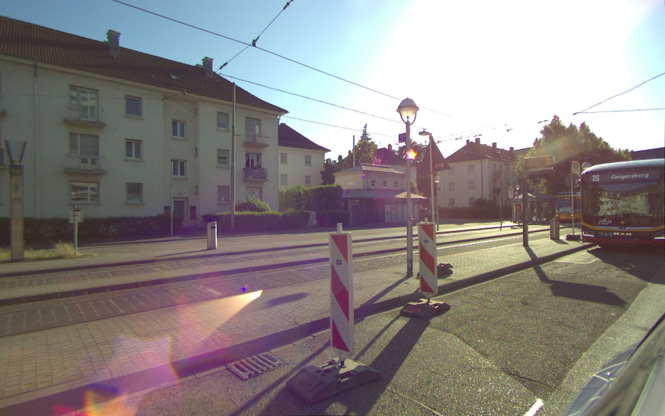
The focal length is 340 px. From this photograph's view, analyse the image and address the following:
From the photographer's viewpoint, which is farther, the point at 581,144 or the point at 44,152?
the point at 581,144

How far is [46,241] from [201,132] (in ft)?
41.2

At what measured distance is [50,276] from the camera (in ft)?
28.6

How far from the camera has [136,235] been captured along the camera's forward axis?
66.1 ft

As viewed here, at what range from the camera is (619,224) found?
12136mm

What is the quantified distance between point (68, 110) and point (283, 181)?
28.9m

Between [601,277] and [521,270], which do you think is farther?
[521,270]

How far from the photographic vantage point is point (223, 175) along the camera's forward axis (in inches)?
1098

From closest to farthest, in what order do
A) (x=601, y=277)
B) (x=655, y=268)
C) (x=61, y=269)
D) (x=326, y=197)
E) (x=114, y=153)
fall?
(x=601, y=277)
(x=655, y=268)
(x=61, y=269)
(x=114, y=153)
(x=326, y=197)

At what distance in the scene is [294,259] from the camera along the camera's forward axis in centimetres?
993

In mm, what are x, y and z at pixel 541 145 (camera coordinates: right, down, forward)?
(31362, -8267, 50521)

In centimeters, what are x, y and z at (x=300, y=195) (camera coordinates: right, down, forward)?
(-277, -83, 3467)

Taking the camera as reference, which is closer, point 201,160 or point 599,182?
point 599,182

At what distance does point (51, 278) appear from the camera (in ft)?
27.5

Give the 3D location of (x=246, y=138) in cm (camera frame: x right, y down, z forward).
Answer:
(-690, -536, 2917)

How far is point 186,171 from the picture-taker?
86.9 ft

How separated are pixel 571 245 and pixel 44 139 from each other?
1078 inches

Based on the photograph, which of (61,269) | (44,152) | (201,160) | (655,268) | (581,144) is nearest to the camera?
(655,268)

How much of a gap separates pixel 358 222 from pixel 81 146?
23485 millimetres

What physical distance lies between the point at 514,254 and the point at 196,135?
23793 mm

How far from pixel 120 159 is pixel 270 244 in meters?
14.8

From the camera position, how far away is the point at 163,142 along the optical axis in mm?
25493

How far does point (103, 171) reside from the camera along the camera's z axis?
21.8 metres
